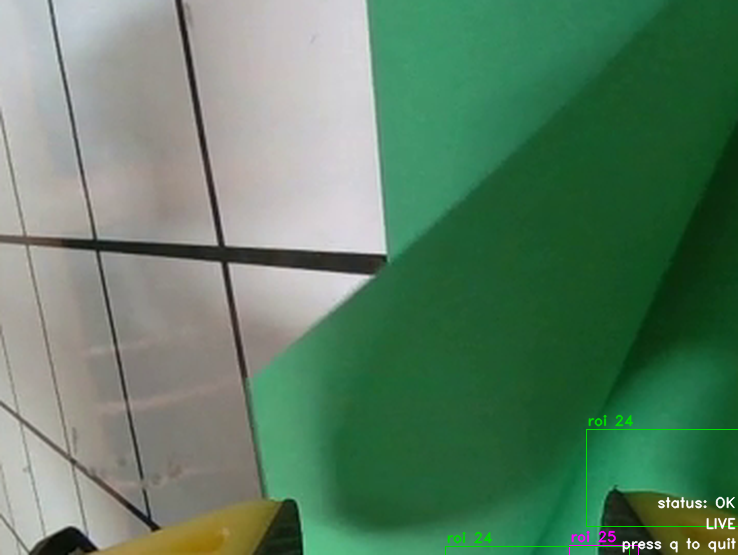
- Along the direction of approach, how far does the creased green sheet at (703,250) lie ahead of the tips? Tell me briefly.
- Around 14 millimetres forward.
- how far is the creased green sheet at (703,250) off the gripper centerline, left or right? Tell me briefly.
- It's 28 millimetres right.
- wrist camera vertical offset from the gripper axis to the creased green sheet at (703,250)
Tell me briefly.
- Jog 30 millimetres up.
